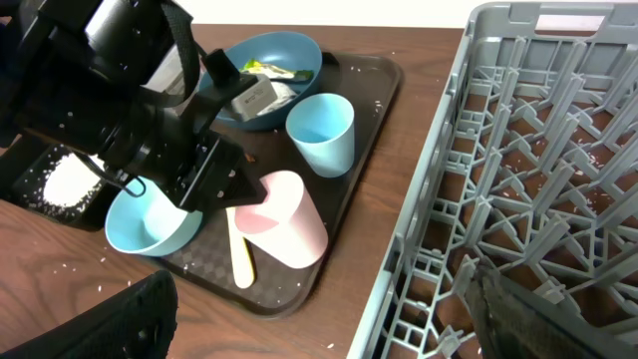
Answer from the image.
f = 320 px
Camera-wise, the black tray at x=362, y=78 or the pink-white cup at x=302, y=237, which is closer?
The pink-white cup
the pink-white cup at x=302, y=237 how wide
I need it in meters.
Roughly 0.071 meters
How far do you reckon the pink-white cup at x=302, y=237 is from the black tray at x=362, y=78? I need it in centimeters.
Roughly 29.7 centimeters
